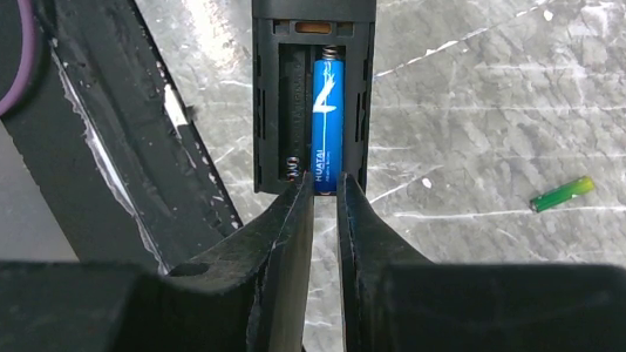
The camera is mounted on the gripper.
Please estimate the real-world length of the blue battery at (327, 123), taking its longest visible dimension. No need to be exact.
Answer:
around 5 centimeters
Camera distance of the blue battery at (327, 123)? No need to be exact.
Answer:
around 15 centimeters
To grasp the blue battery at (327, 123), what opening width is needed? No need to be exact.
Answer:
around 1 centimeter
